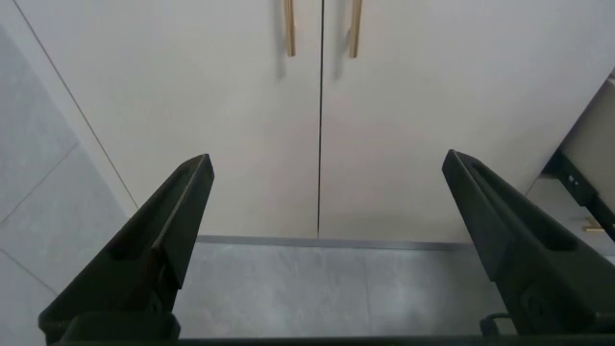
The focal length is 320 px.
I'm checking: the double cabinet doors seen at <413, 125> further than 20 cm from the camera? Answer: Yes.
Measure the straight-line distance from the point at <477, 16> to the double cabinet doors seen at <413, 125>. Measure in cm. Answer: Approximately 16.7 cm.
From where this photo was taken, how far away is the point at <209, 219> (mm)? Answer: Approximately 679 mm.
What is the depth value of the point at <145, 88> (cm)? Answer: Approximately 46.6 cm.
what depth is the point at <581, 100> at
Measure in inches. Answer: Approximately 18.0 in.
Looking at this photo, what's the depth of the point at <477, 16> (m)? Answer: Approximately 0.378 m.
